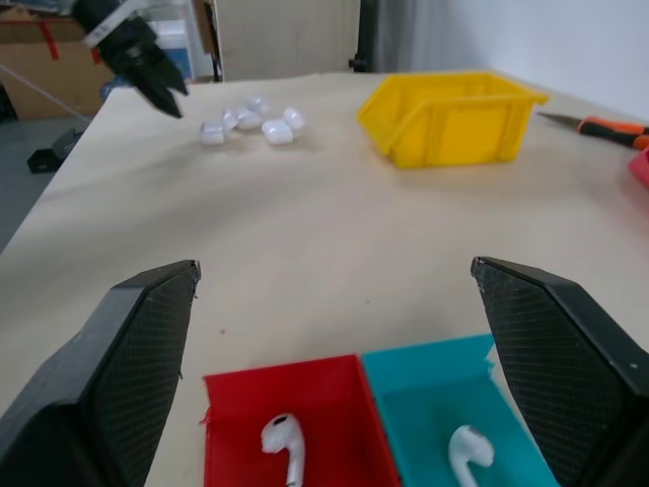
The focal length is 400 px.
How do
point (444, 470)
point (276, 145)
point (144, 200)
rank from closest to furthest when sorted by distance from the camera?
point (444, 470), point (144, 200), point (276, 145)

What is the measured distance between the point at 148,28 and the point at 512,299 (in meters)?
0.48

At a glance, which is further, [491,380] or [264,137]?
[264,137]

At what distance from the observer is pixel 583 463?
6.3 centimetres

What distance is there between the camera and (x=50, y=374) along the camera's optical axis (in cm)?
5.7

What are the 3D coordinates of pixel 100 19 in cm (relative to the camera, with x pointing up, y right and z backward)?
(22.7, -22.3, -40.0)

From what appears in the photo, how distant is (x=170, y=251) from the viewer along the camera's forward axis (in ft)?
1.02

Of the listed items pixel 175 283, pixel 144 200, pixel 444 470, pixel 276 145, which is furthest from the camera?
pixel 276 145

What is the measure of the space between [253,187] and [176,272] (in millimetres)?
319

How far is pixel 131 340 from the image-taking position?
65mm

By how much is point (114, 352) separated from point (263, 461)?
140 mm

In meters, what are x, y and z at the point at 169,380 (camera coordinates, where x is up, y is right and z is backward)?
(-0.028, -0.031, -0.081)

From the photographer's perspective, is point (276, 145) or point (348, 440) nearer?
point (348, 440)

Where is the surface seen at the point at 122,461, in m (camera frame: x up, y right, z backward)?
(-0.034, -0.031, -0.061)

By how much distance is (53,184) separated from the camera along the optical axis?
1.372 ft

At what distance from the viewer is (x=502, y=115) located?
431mm

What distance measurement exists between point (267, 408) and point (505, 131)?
399mm

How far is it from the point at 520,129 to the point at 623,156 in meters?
0.14

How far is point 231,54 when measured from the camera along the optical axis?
3.598 ft

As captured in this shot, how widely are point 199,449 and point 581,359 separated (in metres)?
0.17

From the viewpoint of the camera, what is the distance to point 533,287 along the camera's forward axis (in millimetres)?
76

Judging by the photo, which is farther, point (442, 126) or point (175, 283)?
point (442, 126)

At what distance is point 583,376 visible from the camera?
6.3 cm
